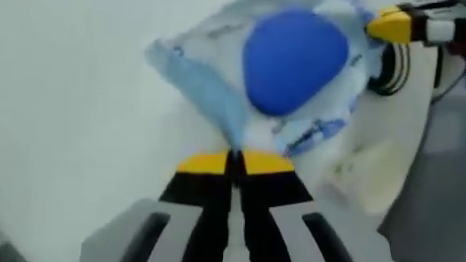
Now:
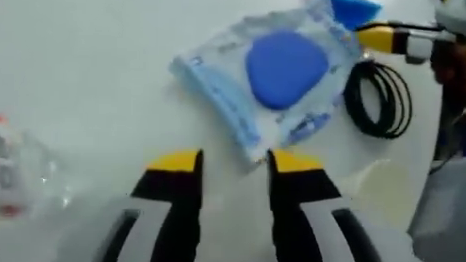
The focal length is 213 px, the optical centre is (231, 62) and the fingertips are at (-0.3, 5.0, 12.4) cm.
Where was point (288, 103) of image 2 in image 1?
[292, 107]
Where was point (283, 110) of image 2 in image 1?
[284, 116]
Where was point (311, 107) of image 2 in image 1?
[321, 112]
